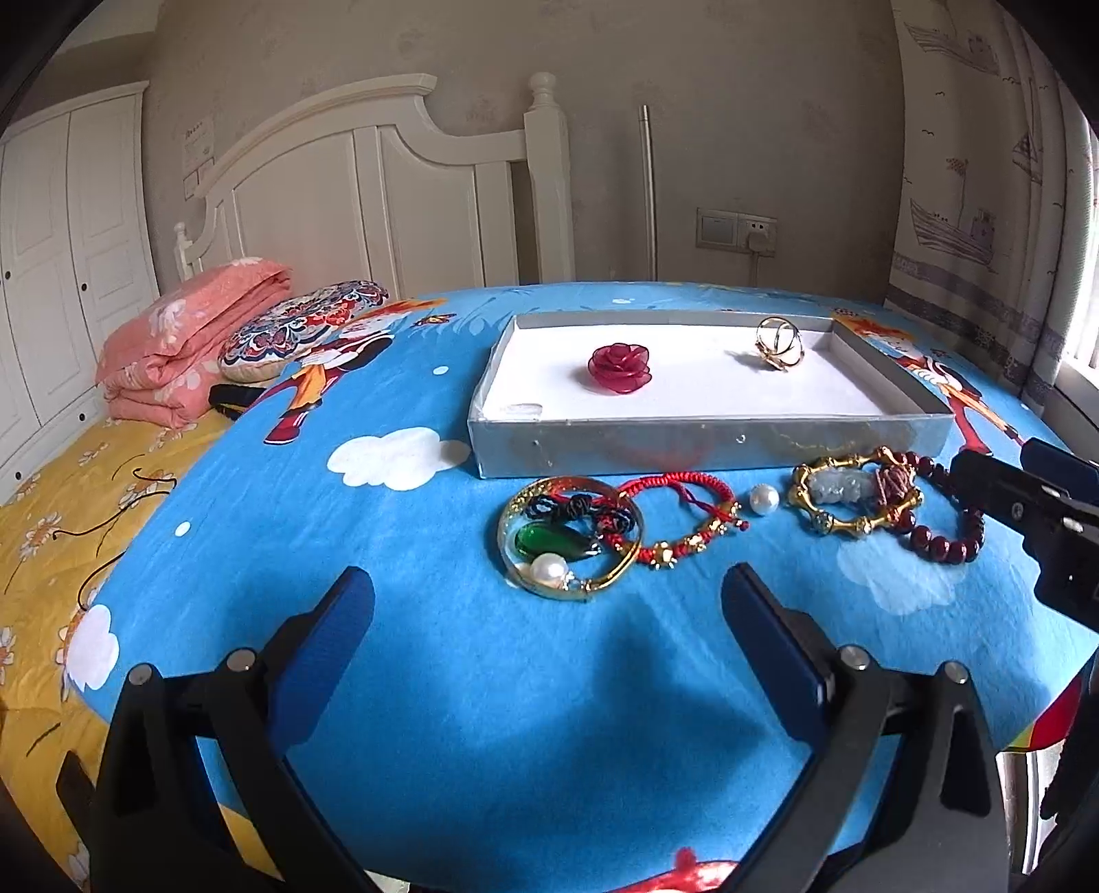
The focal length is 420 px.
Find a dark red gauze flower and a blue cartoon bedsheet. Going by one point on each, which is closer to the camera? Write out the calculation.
Dark red gauze flower: at (619, 367), depth ≈ 26.3 cm
Blue cartoon bedsheet: at (501, 739), depth ≈ 10.5 cm
Depths: 10.5 < 26.3
Closer: blue cartoon bedsheet
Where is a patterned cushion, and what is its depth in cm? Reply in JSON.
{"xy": [257, 352], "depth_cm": 58.7}
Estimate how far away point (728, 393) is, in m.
0.260
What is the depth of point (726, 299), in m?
0.465
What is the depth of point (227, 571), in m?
0.160
